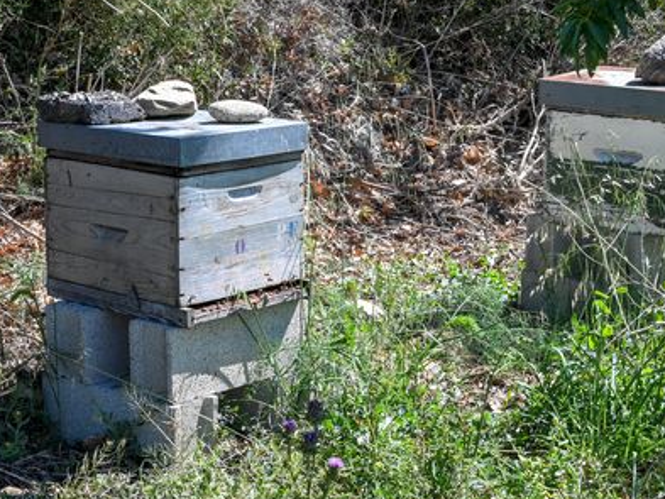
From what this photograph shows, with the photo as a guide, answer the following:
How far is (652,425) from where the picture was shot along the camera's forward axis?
442 cm

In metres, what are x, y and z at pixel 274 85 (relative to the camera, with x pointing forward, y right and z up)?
(8.32, -0.35, 0.99)

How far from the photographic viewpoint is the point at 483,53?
30.1 feet

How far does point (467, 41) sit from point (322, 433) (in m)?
5.26

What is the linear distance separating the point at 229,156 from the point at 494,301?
5.99 feet

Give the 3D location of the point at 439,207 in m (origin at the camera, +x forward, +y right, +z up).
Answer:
(8.13, 0.63, 0.25)

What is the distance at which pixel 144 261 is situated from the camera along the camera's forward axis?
179 inches

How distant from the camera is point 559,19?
9048mm

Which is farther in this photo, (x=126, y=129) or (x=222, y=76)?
(x=222, y=76)

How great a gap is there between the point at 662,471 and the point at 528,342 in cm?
113

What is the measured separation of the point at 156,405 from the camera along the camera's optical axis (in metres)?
4.55

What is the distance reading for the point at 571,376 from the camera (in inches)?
183

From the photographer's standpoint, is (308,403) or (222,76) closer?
(308,403)

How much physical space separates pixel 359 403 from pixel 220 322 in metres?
0.54

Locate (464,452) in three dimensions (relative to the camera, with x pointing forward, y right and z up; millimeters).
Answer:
(4330, 413, -635)

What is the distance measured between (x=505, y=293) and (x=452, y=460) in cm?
231

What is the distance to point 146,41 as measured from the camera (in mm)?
7893

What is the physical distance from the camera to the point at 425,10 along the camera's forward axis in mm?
9237

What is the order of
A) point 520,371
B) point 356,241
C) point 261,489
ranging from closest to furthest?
point 261,489 < point 520,371 < point 356,241

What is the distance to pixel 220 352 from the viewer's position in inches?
183

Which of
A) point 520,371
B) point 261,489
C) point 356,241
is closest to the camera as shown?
point 261,489

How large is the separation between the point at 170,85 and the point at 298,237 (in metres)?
0.71

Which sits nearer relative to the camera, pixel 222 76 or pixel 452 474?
pixel 452 474
